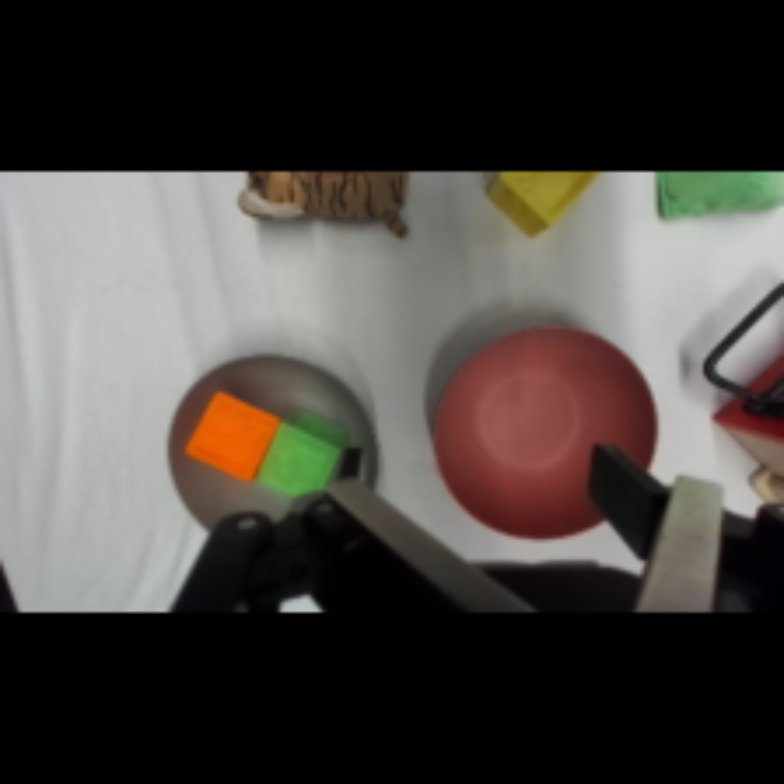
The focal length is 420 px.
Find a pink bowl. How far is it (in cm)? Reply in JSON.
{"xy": [544, 425], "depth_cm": 39.2}
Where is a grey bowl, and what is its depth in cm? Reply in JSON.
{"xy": [271, 383], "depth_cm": 38.9}
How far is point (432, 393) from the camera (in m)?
0.40
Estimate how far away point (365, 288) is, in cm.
38.1
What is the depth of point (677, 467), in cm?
39.8
